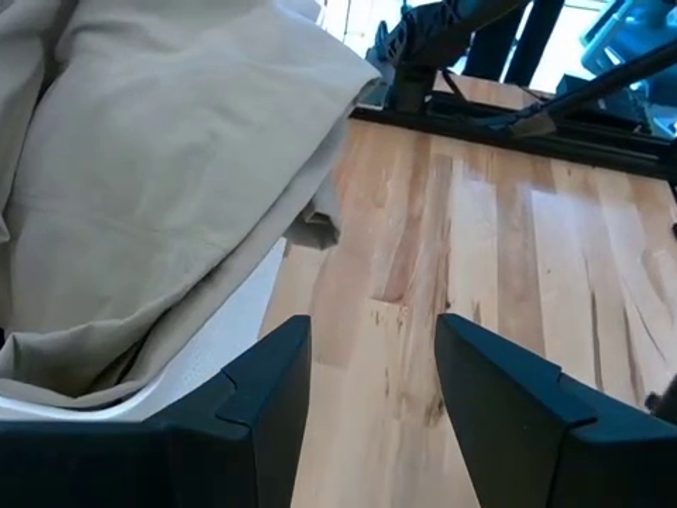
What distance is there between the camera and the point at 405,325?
446mm

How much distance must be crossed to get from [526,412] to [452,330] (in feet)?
0.099

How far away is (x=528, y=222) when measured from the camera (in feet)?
1.840

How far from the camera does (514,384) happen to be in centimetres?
6.9

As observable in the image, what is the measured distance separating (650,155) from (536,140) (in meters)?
0.165

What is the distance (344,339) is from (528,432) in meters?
0.370

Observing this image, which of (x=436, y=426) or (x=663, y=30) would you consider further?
(x=663, y=30)

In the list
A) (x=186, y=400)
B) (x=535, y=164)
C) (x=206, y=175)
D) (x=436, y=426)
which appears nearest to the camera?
(x=186, y=400)

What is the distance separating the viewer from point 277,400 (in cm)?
7.2

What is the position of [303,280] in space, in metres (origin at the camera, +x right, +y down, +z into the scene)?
(-0.036, 0.027, 0.472)

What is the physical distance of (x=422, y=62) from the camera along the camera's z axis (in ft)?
1.889

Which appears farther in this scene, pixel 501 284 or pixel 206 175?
pixel 501 284

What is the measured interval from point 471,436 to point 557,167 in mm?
640

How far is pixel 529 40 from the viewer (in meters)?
1.246

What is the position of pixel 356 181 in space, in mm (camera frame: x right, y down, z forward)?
(22, -92, 582)

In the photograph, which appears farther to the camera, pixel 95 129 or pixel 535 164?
pixel 535 164

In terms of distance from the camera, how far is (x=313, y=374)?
0.403m

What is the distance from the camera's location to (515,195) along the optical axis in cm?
59.3

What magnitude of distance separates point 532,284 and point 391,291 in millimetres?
156

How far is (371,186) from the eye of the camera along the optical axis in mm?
577

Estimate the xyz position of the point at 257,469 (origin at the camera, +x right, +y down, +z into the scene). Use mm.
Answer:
(-11, 30, 63)

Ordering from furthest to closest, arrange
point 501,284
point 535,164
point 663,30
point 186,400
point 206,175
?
1. point 663,30
2. point 535,164
3. point 501,284
4. point 206,175
5. point 186,400

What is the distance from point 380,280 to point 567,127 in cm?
40.6
